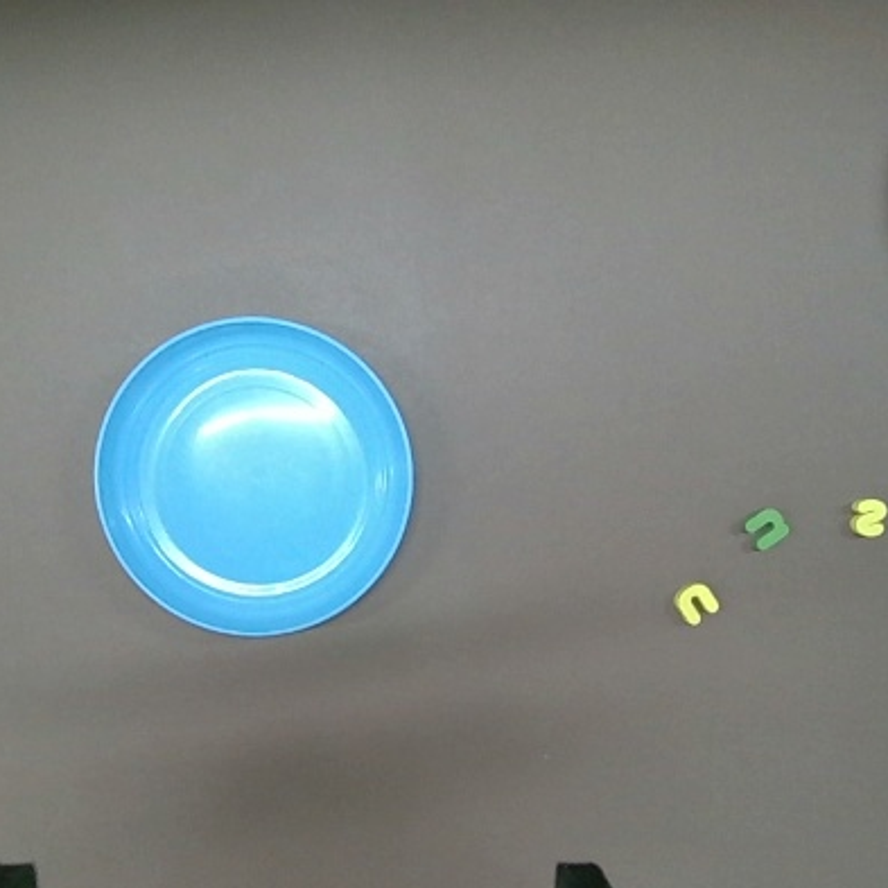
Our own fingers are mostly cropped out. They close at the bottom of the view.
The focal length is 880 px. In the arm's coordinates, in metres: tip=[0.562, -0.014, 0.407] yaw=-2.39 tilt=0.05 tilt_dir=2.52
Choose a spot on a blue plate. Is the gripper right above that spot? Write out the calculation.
Blue plate: at (254, 457)
Going straight down, the gripper lands at: (333, 566)
Gap right in the picture ≈ -0.049 m
Gap up in the picture ≈ 0.071 m
Picture right, in the arm's axes = (cos(yaw), sin(yaw)) = (cos(-2.39), sin(-2.39)) = (-0.731, -0.683)
Picture up, in the arm's axes = (-sin(yaw), cos(yaw)) = (0.683, -0.731)
Move = gap right · picture right + gap up · picture up = -0.049 · (-0.731, -0.683) + 0.071 · (0.683, -0.731) = (0.084, -0.018) m
Goal = tip + move = (0.562, -0.014) + (0.084, -0.018) = (0.646, -0.032) m
Distance to move = √(0.084² + (-0.018)²) = 0.086 m
Lined up (within 0.02 m)? 0.086 ≥ 0.02, so no
